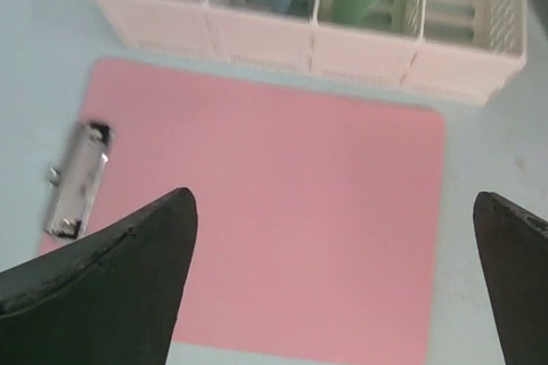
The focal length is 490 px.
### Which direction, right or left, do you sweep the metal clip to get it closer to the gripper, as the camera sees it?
right

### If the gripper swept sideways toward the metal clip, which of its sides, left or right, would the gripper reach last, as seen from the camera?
left

